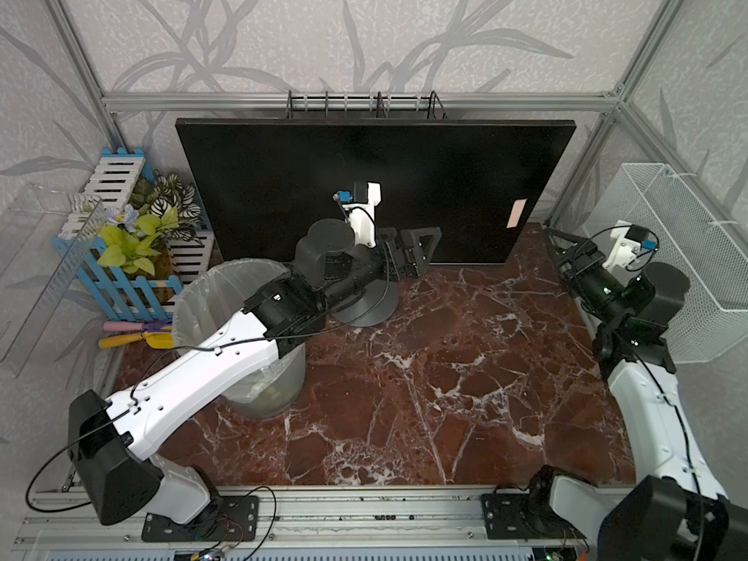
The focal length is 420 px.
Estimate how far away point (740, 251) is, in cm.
66.3
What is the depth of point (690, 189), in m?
0.759
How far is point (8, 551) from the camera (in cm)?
71.8
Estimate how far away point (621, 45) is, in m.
0.888
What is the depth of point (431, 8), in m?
0.837
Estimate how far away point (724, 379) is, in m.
0.727
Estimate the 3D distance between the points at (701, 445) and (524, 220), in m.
0.529
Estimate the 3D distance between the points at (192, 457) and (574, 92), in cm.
116.1
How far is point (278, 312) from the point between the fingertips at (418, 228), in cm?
26.7
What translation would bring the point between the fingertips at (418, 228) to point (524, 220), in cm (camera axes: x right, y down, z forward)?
23.4, -2.5, 15.1
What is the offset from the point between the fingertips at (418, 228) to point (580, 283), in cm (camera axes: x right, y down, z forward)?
26.6, 8.6, 2.3
